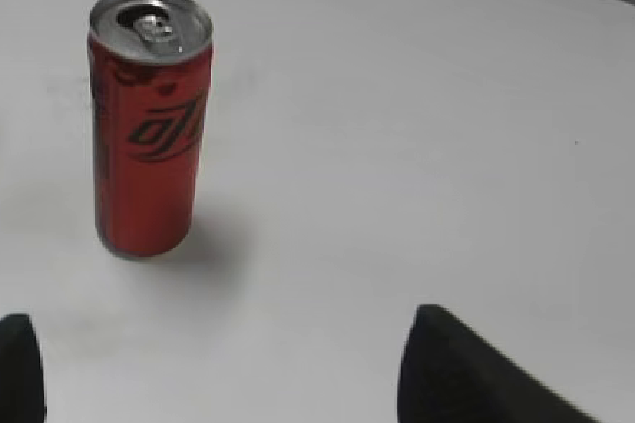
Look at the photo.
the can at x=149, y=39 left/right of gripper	left
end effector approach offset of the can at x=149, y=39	8 inches
